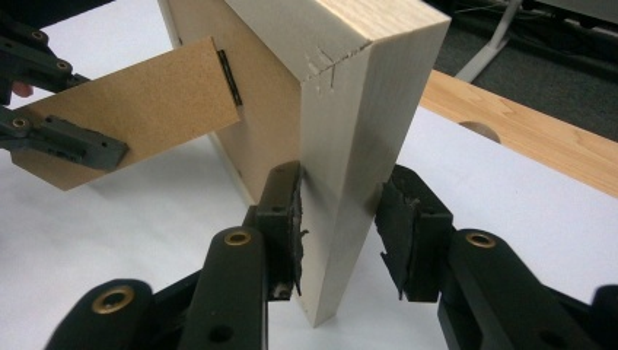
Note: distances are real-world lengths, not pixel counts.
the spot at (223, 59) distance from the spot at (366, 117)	0.142 m.
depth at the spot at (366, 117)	0.069 m.
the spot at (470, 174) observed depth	0.285 m.
